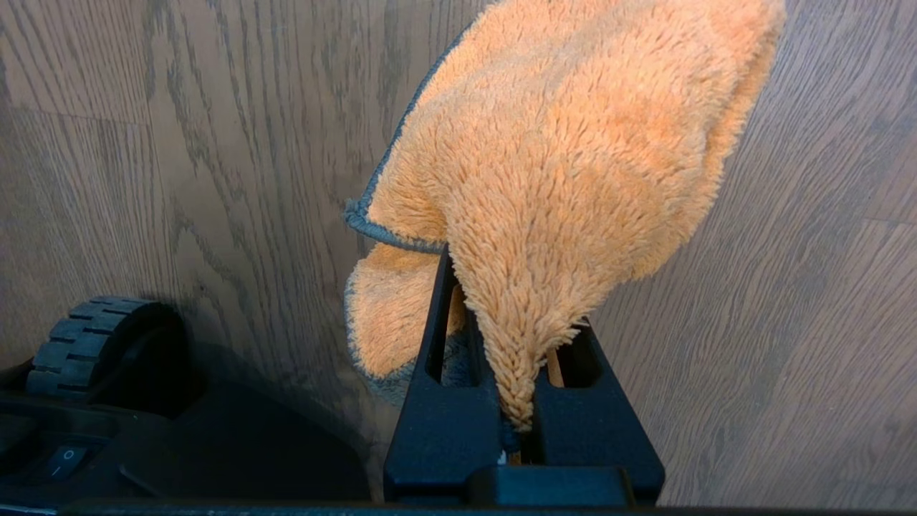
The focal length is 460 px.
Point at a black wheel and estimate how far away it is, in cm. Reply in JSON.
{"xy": [90, 339], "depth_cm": 38.4}
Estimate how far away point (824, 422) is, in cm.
49.2
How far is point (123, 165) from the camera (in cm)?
42.3
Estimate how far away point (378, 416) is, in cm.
52.8
